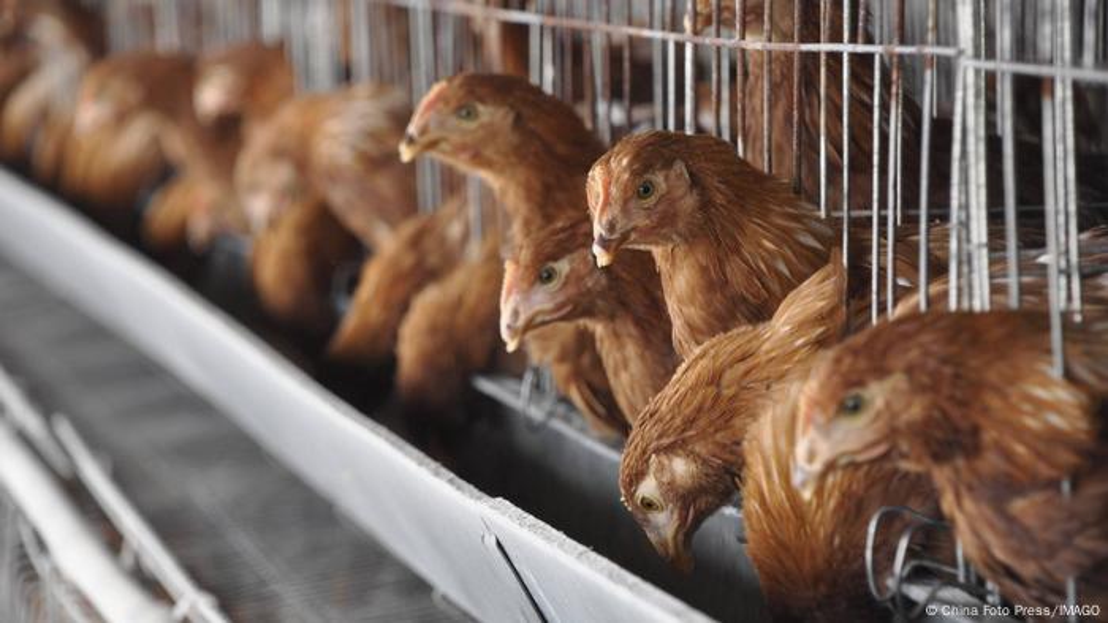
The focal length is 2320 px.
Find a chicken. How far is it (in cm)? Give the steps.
Pixel: (524, 188)
Edges: (477, 75), (607, 426)
Size in pixels = sqrt((607 - 477)^2 + (426 - 75)^2) = 374 px
Physical size: about 25.2 cm
Distance = focal length * physical size / size in pixels = 2320 * 25.2 / 374 = 156.3 cm
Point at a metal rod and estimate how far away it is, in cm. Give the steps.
Pixel: (876, 206)
Edges: (872, 323), (879, 57)
Size in pixels = sqrt((879 - 872)^2 + (323 - 57)^2) = 266 px
Physical size: about 14.5 cm
Distance = focal length * physical size / size in pixels = 2320 * 14.5 / 266 = 126.5 cm
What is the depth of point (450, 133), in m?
1.56
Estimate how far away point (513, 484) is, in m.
1.68
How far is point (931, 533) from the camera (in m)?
1.25
